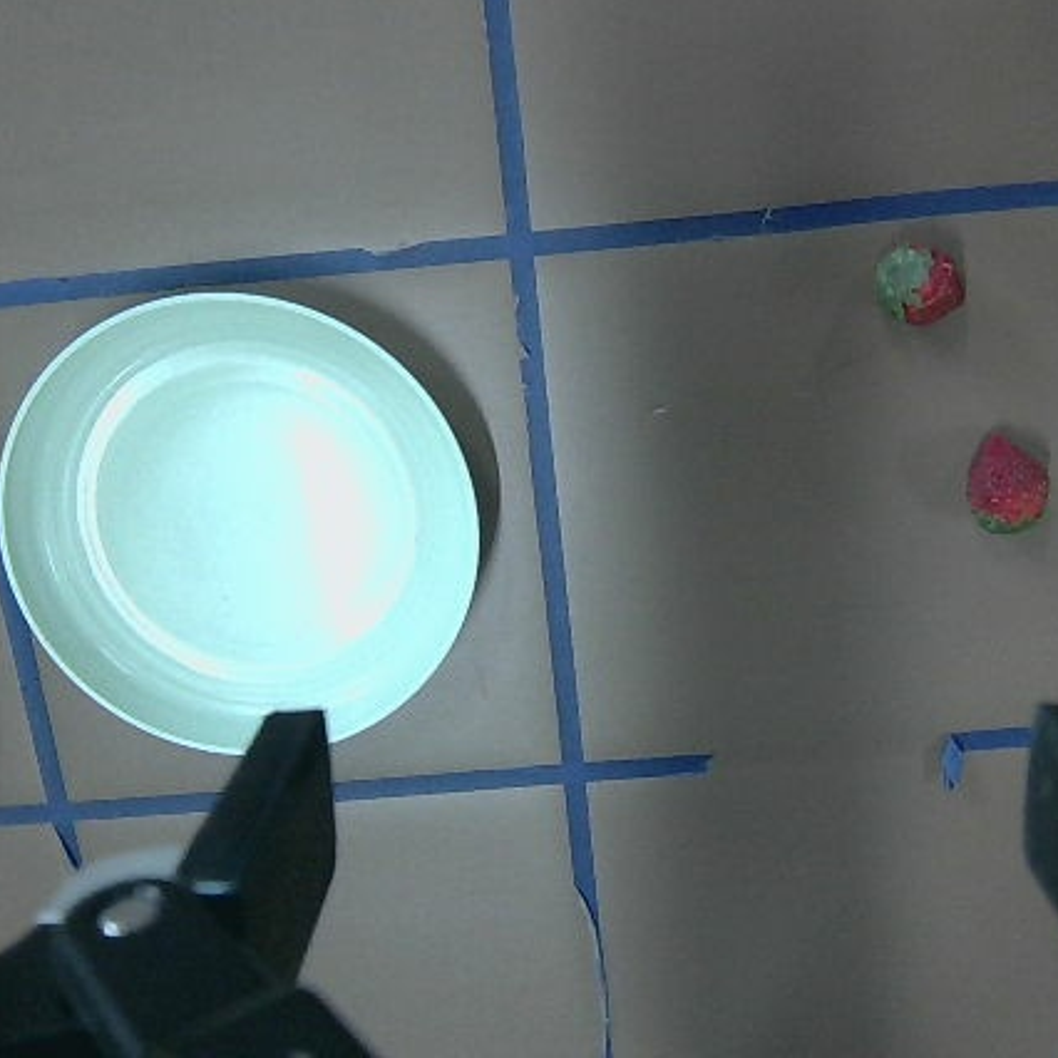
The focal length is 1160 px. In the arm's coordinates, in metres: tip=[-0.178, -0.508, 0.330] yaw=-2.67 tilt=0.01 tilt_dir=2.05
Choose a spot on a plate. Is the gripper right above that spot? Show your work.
Plate: at (239, 522)
Where the gripper would land: (639, 379)
Offset right in the picture ≈ -0.170 m
Offset up in the picture ≈ -0.057 m
Picture right, in the arm's axes = (cos(yaw), sin(yaw)) = (cos(-2.67), sin(-2.67)) = (-0.891, -0.454)
Picture up, in the arm's axes = (-sin(yaw), cos(yaw)) = (0.454, -0.891)
Move = offset right · picture right + offset up · picture up = -0.170 · (-0.891, -0.454) + (-0.057) · (0.454, -0.891) = (0.126, 0.128) m
Goal = tip + move = (-0.178, -0.508) + (0.126, 0.128) = (-0.052, -0.380) m
Length of the move = √(0.126² + 0.128²) = 0.180 m
Lined up (within 0.02 m)? 0.180 ≥ 0.02, so no
